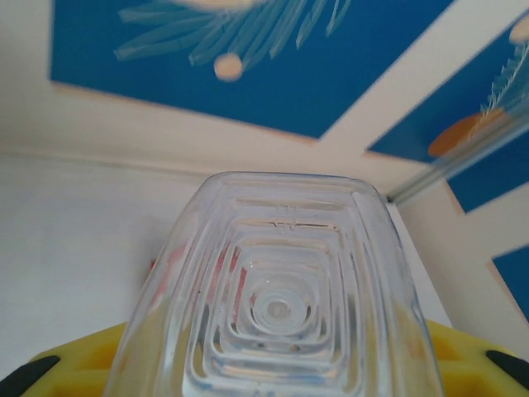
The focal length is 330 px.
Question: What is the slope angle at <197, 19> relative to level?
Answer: 90 deg

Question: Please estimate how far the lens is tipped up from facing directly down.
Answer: 46 deg

